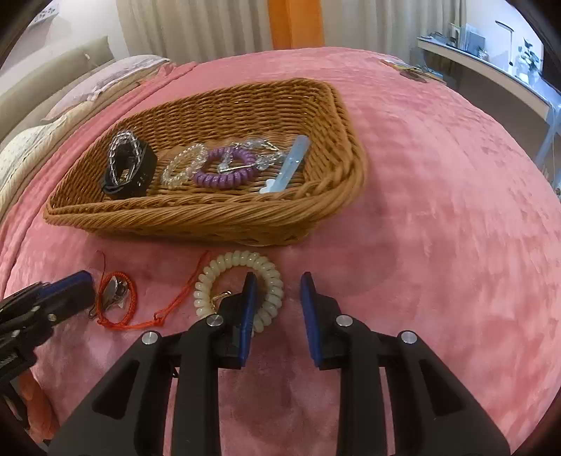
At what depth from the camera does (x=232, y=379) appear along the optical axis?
0.09 meters

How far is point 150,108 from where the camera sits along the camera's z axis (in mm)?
214

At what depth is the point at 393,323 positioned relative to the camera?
9.9 centimetres

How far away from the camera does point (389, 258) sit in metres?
0.12

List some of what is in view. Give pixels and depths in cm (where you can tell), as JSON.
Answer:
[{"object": "cream coil band", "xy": [238, 267]}, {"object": "wicker basket", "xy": [196, 214], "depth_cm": 8.6}, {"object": "clear bead bracelet", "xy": [128, 165]}, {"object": "red cord bracelet", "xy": [117, 305]}, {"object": "blue clip", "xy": [289, 165], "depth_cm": 16.2}, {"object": "pink blanket", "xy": [438, 246], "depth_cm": 12.2}]

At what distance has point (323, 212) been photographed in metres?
0.08

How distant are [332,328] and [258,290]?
0.06m

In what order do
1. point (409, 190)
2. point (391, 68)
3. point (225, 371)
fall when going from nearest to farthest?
point (225, 371)
point (409, 190)
point (391, 68)

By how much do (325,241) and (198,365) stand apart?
0.10 metres

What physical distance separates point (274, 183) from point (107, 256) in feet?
0.54

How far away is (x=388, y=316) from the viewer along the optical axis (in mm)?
102

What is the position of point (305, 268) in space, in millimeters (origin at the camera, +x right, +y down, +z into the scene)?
(16, 24, 128)

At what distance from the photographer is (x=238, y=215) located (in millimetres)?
84

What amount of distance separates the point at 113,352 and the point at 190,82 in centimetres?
75.6

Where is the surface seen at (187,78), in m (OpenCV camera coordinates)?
(-0.376, -0.610, 0.666)

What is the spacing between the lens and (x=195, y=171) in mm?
158

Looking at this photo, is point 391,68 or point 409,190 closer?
point 409,190

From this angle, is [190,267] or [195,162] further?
[195,162]
